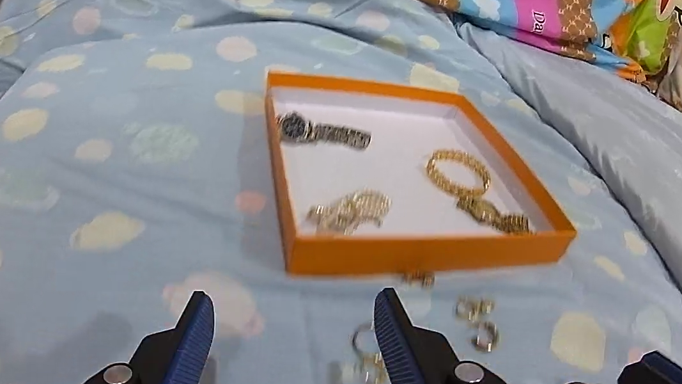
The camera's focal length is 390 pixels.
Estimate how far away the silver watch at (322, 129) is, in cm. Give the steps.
Real size ≈ 7.7 cm
Opposite edges: (278, 125), (371, 135)
Apparent size = √((371 − 278)² + (135 − 125)²) = 94 px
Distance = focal length × real size ÷ apparent size = 390 × 7.7 ÷ 94 = 31.9 cm
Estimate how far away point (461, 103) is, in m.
0.377
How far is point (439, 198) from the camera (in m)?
0.283
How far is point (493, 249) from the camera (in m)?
0.216
